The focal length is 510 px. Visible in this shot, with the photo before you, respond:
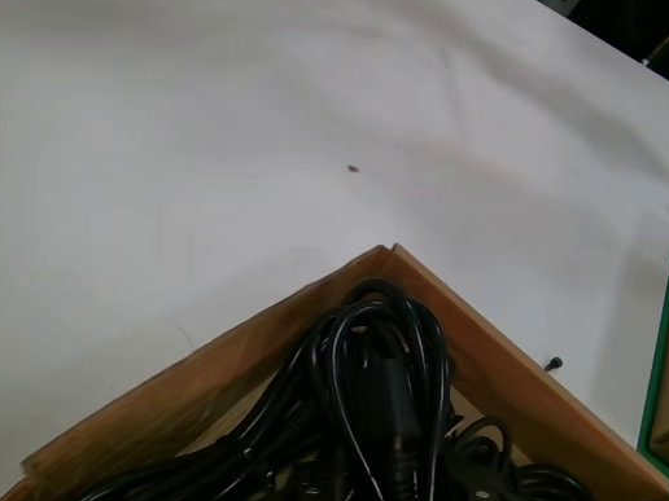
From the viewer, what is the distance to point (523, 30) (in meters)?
0.638

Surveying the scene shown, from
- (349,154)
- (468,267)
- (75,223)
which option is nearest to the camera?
(75,223)

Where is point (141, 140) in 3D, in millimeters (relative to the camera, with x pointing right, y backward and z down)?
(-122, -333, -70)

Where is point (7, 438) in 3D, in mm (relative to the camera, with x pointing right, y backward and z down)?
(-133, -210, 77)

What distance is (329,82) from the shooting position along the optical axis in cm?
43.8

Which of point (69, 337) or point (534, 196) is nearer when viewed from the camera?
point (69, 337)

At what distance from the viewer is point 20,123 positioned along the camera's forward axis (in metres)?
0.313

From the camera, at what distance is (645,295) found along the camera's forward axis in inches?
15.17

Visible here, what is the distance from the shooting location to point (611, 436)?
217 mm

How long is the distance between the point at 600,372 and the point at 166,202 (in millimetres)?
297

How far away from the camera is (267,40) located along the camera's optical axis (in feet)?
1.472

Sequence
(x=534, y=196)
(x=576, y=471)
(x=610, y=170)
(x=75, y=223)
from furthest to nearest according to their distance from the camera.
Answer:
(x=610, y=170) → (x=534, y=196) → (x=75, y=223) → (x=576, y=471)

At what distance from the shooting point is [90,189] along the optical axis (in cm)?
29.8

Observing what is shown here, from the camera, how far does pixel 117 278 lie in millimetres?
268

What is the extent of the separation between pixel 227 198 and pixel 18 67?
163 mm

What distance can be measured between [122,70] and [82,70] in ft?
0.084

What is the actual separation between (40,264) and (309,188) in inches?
6.51

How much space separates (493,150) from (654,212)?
0.566 feet

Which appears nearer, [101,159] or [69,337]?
[69,337]

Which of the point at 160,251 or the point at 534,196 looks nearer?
the point at 160,251

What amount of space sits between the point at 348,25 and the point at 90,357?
40.4 centimetres

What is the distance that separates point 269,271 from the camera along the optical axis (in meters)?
0.298

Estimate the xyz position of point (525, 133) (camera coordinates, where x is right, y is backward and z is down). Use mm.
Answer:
(184, -482, -112)
